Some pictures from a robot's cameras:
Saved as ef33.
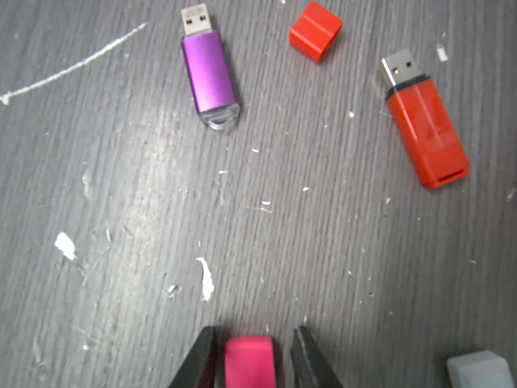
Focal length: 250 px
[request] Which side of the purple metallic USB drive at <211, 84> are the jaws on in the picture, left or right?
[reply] right
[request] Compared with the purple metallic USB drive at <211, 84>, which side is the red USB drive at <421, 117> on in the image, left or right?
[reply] right
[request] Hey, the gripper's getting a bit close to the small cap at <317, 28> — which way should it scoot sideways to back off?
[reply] left
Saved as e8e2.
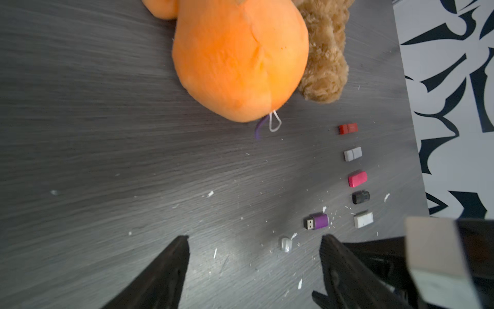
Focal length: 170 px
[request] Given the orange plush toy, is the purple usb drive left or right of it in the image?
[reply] right
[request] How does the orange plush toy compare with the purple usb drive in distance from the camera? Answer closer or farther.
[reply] closer
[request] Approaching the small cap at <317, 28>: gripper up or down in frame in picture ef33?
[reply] up
